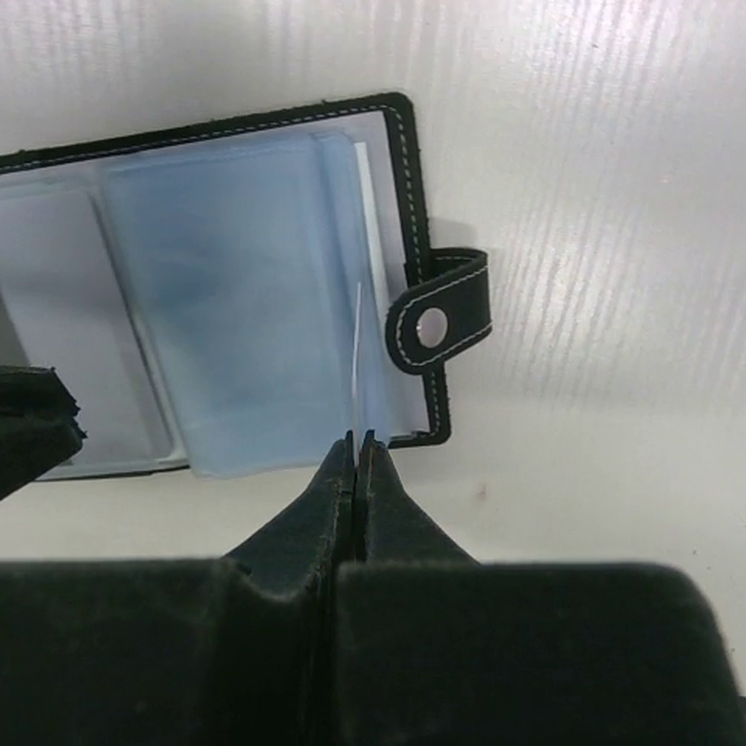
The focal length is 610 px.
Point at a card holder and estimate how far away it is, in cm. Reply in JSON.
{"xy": [187, 268], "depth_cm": 16.8}
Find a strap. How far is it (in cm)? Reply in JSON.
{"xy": [456, 291], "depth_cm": 15.4}
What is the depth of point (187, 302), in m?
0.172
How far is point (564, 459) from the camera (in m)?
0.203
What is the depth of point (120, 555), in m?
0.231
